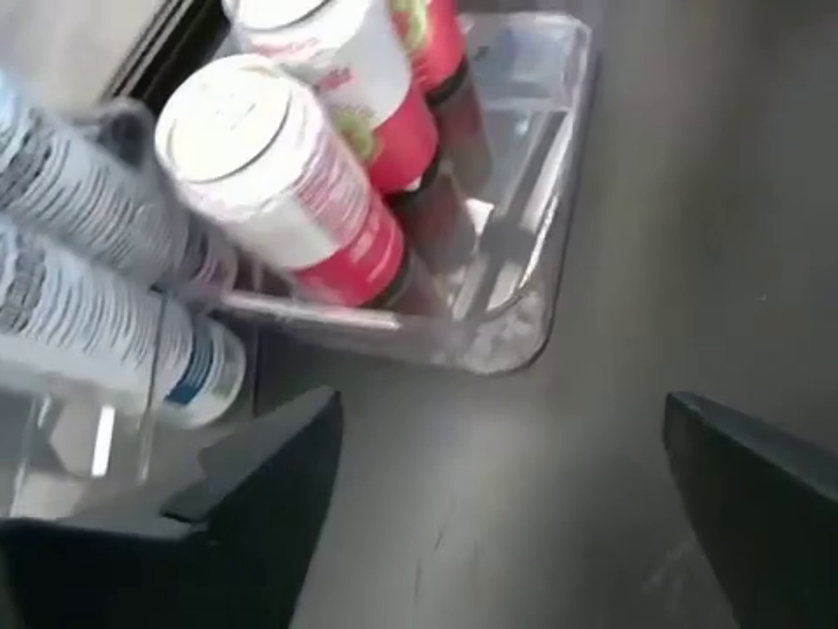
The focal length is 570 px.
Q: Am I to the right of the white soda can at (14, 317), meaning I should slide left? (Y/N)
A: Y
Q: The white soda can at (14, 317): still ahead of the fingertips after they advance 1 inch in the direction they face? (Y/N)
A: Y
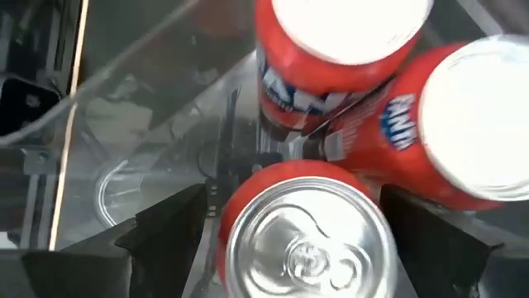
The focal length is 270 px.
Q: Am I to the right of the red soda can at (335, 45), meaning I should slide left? (Y/N)
A: N
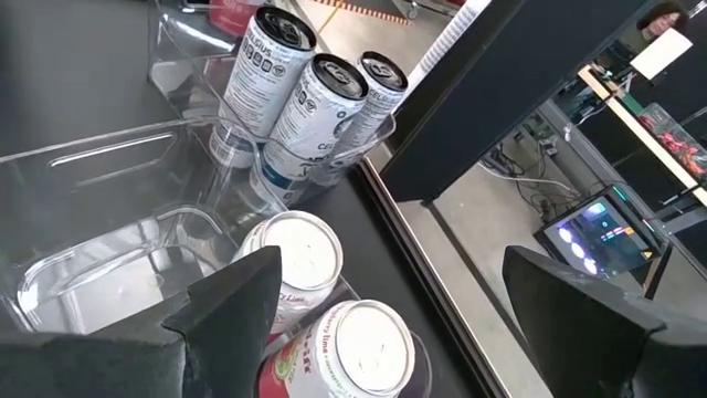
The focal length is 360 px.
Q: Am I to the right of the white soda can at (347, 358), meaning I should slide left? (Y/N)
A: Y
